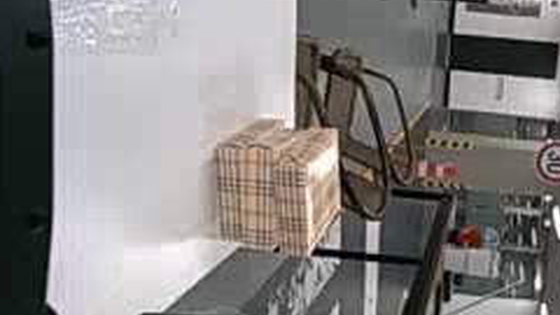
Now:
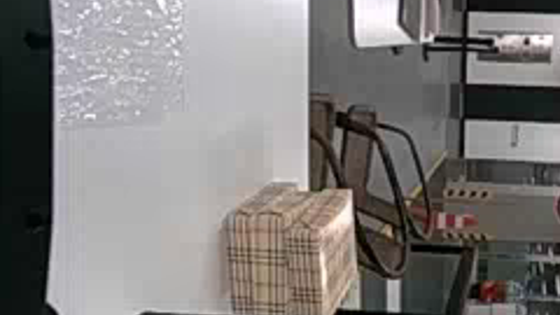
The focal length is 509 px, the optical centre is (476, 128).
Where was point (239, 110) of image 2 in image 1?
[229, 46]
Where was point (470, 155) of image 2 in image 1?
[454, 105]
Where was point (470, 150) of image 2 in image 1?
[454, 101]
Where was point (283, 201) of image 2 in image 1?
[271, 136]
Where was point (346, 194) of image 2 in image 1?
[332, 133]
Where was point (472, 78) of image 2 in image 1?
[460, 28]
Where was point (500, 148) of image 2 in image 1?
[484, 100]
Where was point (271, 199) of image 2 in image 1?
[260, 134]
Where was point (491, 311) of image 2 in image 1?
[467, 255]
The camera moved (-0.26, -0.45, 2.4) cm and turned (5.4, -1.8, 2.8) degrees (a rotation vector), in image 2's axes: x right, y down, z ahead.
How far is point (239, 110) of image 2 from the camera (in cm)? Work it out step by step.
Same point in image 1: (229, 46)
Lens distortion: small
With the camera's turn undone = (229, 46) rotated by (-5.4, 1.8, -2.8) degrees = (248, 107)
Shift in x = 248 − 239 = 9 px, too small to triangulate
Estimated depth ≈ 48.7 cm
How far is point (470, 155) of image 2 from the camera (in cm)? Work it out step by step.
Same point in image 1: (454, 105)
Lens distortion: small
With the camera's turn undone = (454, 105) rotated by (-5.4, 1.8, -2.8) degrees = (470, 154)
Shift in y = 154 − 155 = -1 px, too small to triangulate
Estimated depth ≈ 1018.6 cm
